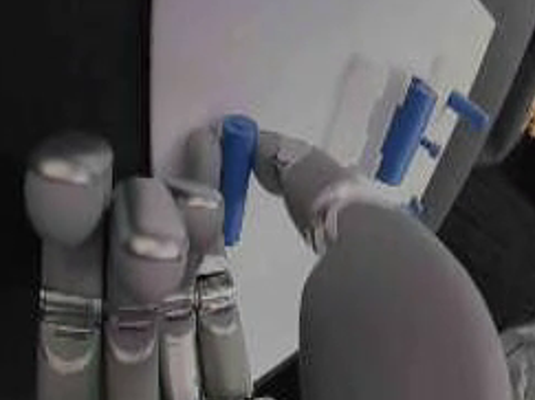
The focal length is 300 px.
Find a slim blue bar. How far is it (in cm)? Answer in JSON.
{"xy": [412, 117], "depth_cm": 16.6}
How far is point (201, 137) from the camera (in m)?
0.117
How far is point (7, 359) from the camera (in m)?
0.121
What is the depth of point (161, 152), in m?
0.115
